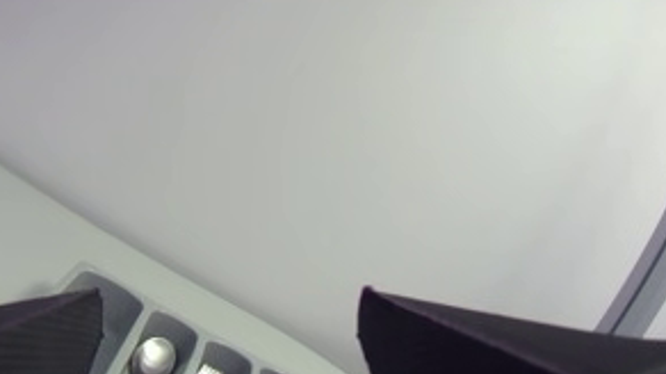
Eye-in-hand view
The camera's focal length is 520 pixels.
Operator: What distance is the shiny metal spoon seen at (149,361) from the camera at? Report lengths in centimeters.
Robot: I'd estimate 47.2 cm.
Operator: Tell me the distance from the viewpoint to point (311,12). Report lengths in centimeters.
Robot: About 72.8 cm from the camera.
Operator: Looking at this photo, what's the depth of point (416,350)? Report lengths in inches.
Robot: That's 3.5 in.
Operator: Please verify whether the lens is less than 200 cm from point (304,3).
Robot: Yes
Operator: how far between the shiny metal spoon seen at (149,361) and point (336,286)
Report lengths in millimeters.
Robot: That's roughly 392 mm.
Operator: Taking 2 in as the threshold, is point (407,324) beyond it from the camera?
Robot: Yes
